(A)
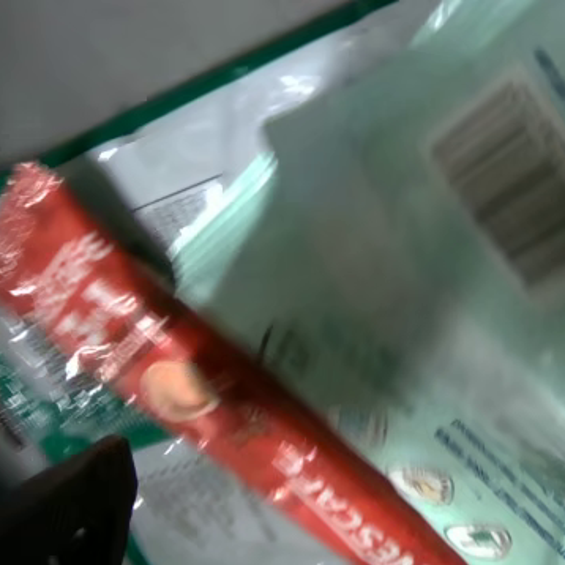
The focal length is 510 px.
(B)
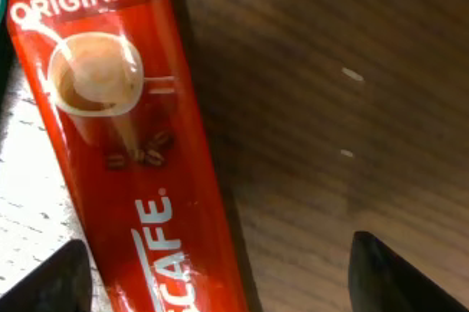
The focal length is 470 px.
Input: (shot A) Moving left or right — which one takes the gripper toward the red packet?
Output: left
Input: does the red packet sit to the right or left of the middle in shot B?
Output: left
